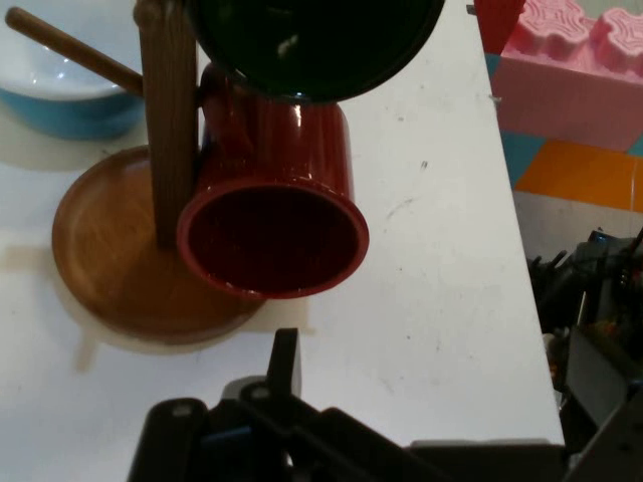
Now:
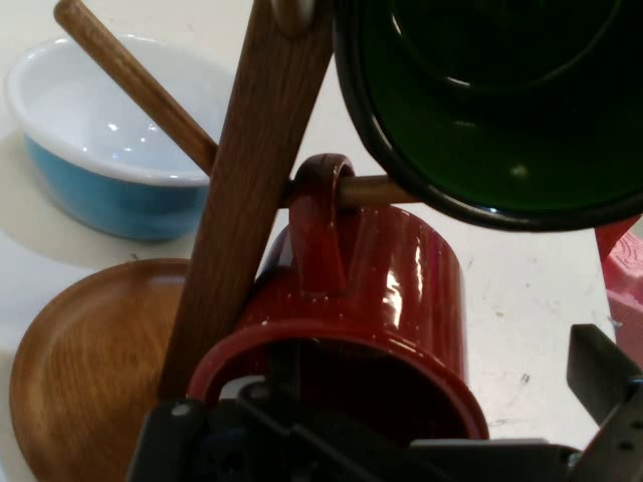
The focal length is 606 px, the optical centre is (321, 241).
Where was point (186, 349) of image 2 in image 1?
[167, 214]
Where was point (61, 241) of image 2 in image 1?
[44, 155]
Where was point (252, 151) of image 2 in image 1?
[165, 80]
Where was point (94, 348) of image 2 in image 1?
[103, 228]
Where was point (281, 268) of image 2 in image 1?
[214, 143]
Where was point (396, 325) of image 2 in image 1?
[291, 167]
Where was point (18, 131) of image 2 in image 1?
out of view
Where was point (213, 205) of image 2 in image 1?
[152, 119]
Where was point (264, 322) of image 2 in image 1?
[209, 188]
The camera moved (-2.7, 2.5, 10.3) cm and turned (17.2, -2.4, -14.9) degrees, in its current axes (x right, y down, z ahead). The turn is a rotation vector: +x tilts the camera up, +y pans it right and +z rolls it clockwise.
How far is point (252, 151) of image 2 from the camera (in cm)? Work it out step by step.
Same point in image 1: (165, 80)
Lens distortion: small
Without the rotation = (165, 80) rotated by (-17.2, 2.4, 14.9) degrees = (219, 235)
Shift in y = 235 − 151 = 84 px
Pixels from centre = 235 − 241 = -6 px
Depth = (focal length × move down − pixels from centre × move ahead) ÷ shift = (606 × 2.5 − (-6) × 10.3) ÷ 84 = (1515 − (-61.8)) ÷ 84 = 1576.8 ÷ 84 = 18.8 cm
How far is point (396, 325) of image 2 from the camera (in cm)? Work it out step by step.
Same point in image 1: (291, 167)
Lens distortion: small
Without the rotation = (291, 167) rotated by (-17.2, 2.4, 14.9) degrees = (313, 346)
Shift in x = 313 − 396 = -83 px
Pixels from centre = 313 − 321 = -8 px
Depth = (focal length × move right − pixels from centre × move ahead) ÷ shift = (606 × (-2.7) − (-8) × 10.3) ÷ (-83) = (-1636.2 − (-82.4)) ÷ (-83) = -1553.8 ÷ (-83) = 18.7 cm
